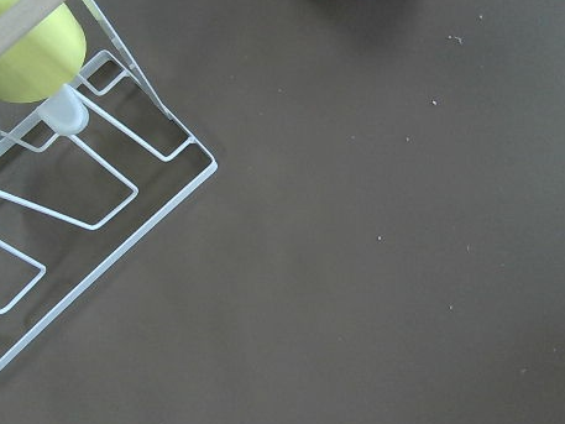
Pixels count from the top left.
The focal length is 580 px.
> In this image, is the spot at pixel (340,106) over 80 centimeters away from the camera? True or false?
False
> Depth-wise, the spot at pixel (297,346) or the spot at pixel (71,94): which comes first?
The spot at pixel (71,94)
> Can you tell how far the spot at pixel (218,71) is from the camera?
44.4 centimeters
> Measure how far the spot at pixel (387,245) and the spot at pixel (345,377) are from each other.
9.5 centimeters
